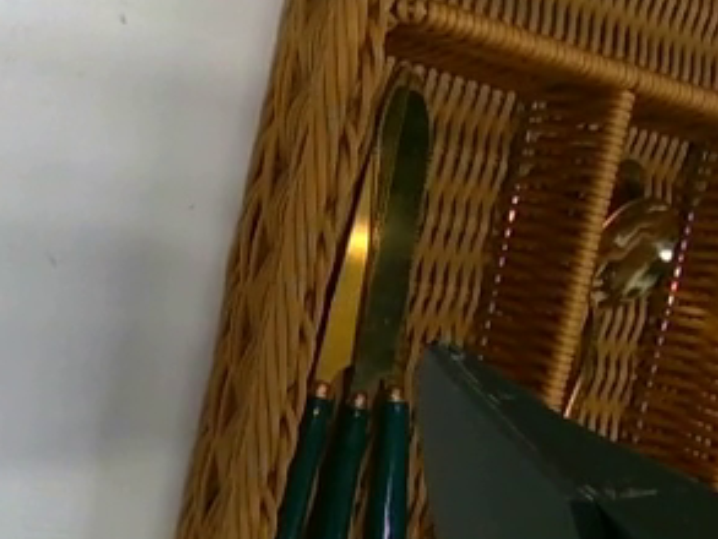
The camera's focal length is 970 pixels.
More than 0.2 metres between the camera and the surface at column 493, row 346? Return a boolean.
true
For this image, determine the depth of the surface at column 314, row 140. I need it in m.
0.263 metres
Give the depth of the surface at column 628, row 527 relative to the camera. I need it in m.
0.080 metres
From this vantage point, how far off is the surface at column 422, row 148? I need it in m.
0.339 metres
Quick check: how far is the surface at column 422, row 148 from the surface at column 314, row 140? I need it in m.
0.083 metres
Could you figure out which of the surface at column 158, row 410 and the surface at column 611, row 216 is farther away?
the surface at column 611, row 216
